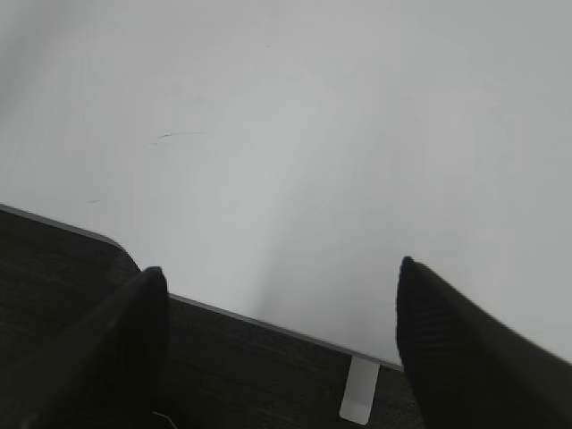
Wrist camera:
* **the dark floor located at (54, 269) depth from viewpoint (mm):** 1099
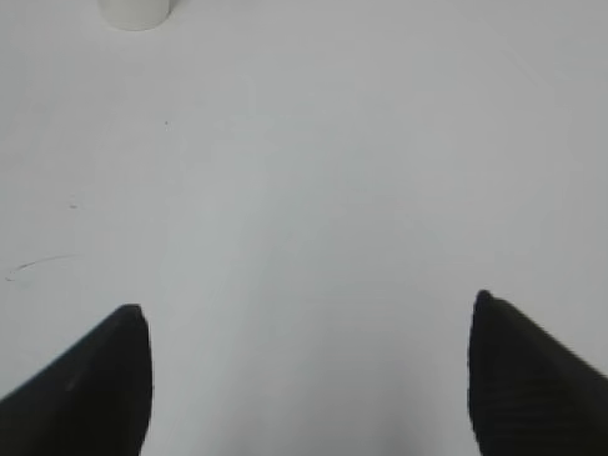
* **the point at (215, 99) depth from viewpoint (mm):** 443
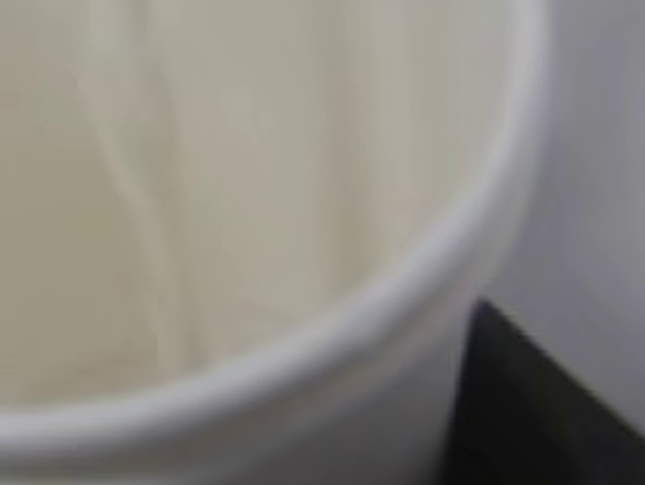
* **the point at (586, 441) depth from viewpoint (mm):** 94
